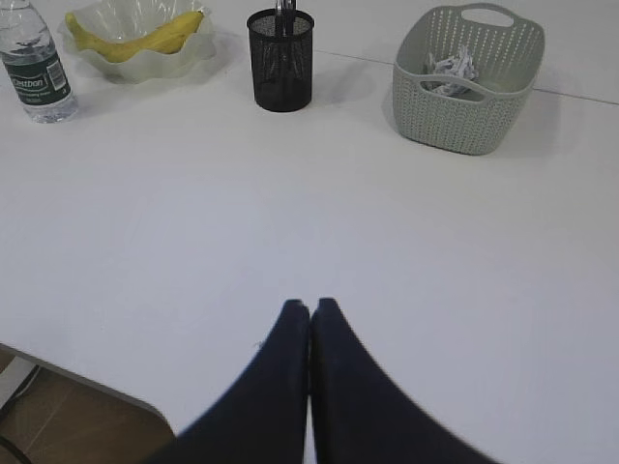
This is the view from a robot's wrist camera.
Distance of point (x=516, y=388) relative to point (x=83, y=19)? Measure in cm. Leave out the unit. 75.1
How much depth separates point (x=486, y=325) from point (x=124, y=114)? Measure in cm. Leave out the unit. 21.9
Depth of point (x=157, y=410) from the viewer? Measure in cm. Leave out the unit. 35.0
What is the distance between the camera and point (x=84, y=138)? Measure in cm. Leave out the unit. 57.9
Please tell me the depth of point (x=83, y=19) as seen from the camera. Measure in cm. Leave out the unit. 72.5
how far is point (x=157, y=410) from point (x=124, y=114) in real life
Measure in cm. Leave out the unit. 40.1
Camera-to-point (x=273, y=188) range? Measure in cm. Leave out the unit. 51.6
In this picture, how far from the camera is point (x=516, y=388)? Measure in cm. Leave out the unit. 35.9
